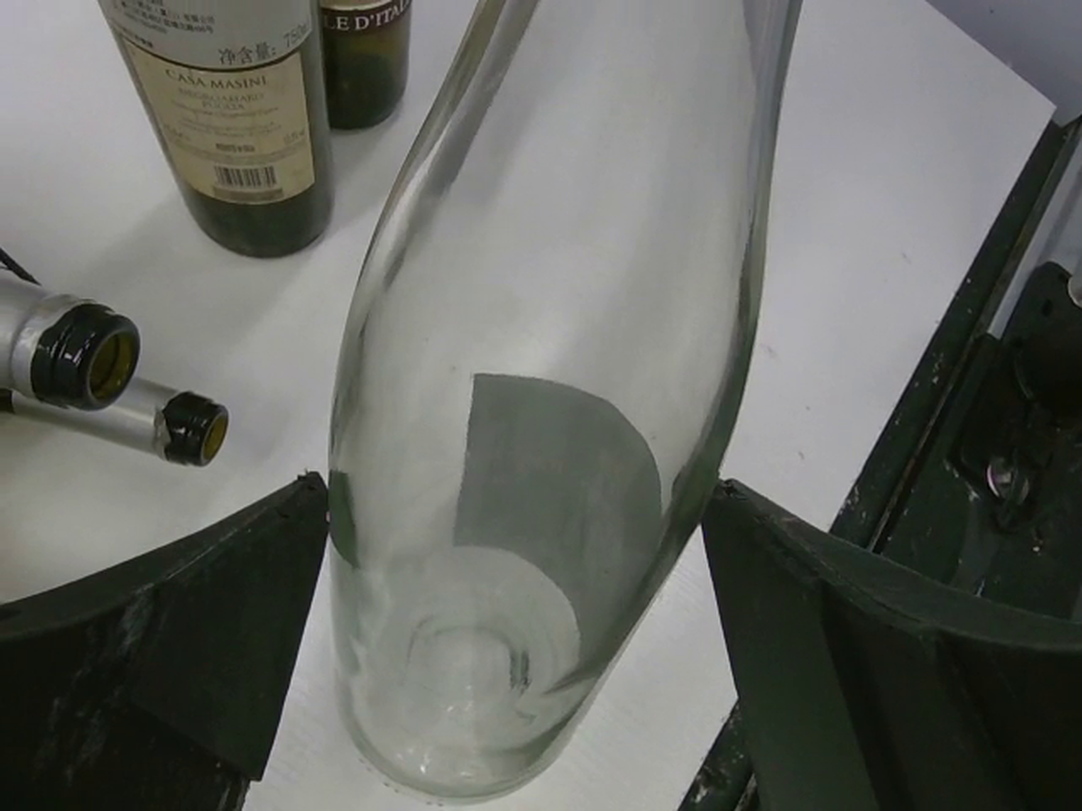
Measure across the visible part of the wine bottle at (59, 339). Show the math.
Real size: about 2.7 cm
Edge pixels: (39, 399), (75, 297)
Size in the image = sqrt((75 - 39)^2 + (399 - 297)^2) = 108 px
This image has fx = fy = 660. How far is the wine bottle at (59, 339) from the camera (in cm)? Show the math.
Distance from the camera = focal length * real size / size in the image = 660 * 2.7 / 108 = 16.5 cm
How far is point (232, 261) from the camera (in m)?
0.343
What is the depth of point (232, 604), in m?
0.104
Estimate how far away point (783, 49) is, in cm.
49.3
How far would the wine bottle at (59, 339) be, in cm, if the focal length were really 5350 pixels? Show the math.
Distance from the camera = focal length * real size / size in the image = 5350 * 2.7 / 108 = 133.8 cm
